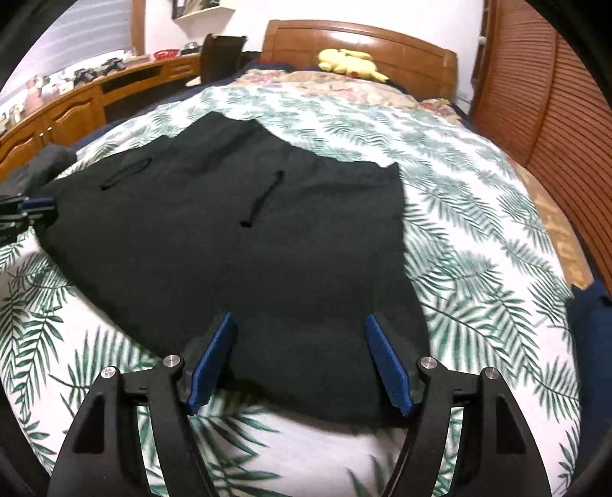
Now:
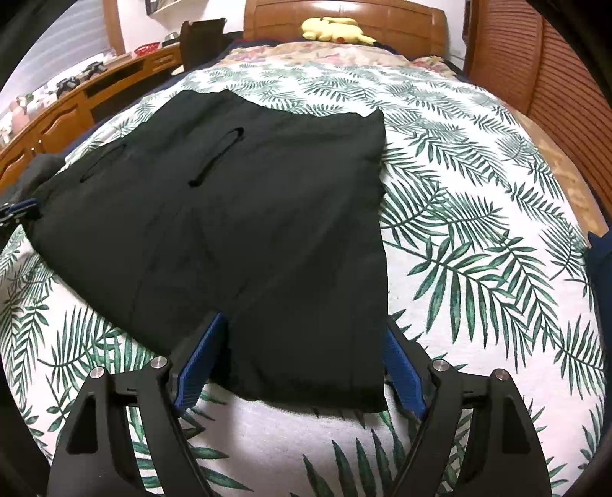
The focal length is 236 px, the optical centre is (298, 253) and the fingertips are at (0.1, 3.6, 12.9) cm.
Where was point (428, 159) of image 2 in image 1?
[439, 217]
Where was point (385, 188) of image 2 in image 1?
[404, 245]
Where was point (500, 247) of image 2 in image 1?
[494, 300]
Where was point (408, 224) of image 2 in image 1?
[422, 279]
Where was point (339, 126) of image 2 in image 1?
[365, 175]
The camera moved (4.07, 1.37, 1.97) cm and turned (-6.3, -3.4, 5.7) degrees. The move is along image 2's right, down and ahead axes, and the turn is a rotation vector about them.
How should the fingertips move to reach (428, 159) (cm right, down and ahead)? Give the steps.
Match in image 1: (439, 217)
Lens distortion: large, but it has little effect on this depth
With the camera's turn undone = (439, 217) rotated by (6.3, 3.4, -5.7) degrees = (457, 172)
Disparity in x = 457 - 428 = 29 px
Pixels from centre = 457 - 298 = 159 px
Depth = (focal length * move right - pixels from centre * move ahead) / disparity = (236 * 4.07 - 159 * 1.97) / 29 = (960.52 - 313.23) / 29 = 647.29 / 29 = 22.3 cm
Right of the camera ~ 14.7 cm
Down from the camera ~ -10.6 cm
Offset = (right, down, depth) - fingertips = (14.7, -10.6, 22.3) - (0.1, 3.6, 12.9) = (14.6, -14.2, 9.4) cm
Between the fingers? no
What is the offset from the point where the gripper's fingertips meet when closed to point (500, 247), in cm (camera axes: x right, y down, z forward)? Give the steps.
Match in image 1: (494, 300)
Lens distortion: too large to triangulate
Depth ~ 15.1 cm
Right of the camera ~ 17.9 cm
Down from the camera ~ -0.6 cm
Offset = (right, down, depth) - fingertips = (17.9, -0.6, 15.1) - (0.1, 3.6, 12.9) = (17.8, -4.2, 2.2) cm
Between the fingers? no
